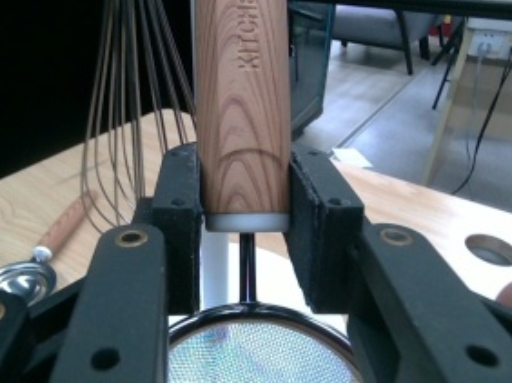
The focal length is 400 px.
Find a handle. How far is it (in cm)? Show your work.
Position in the image: (242, 46)
Endpoints: (198, 89), (289, 89)
Size in pixels = 289 − 198 = 91 px
Physical size ≈ 2.3 cm
Distance from the camera = focal length × physical size ÷ size in pixels = 400 × 2.3 ÷ 91 = 10.1 cm
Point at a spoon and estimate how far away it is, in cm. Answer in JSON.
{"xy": [26, 278], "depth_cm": 36.2}
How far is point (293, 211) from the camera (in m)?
0.093
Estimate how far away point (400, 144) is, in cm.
199.0
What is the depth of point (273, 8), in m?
0.097
